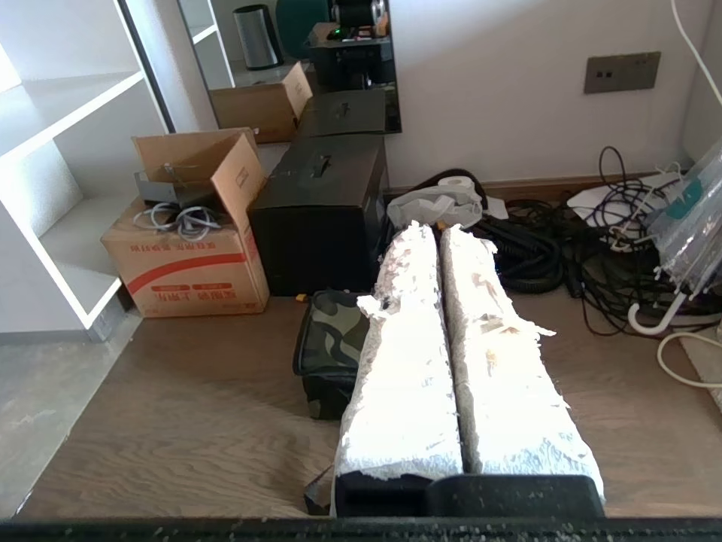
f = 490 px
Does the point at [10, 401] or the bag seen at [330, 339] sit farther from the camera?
The point at [10, 401].

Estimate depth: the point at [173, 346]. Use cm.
About 112.7 cm.

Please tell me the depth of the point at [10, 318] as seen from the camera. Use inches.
About 41.3 in.

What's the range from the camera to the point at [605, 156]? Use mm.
About 1322 mm.

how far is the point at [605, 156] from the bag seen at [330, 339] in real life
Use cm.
About 99.4 cm.

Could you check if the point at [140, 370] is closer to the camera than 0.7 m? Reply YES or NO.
NO.

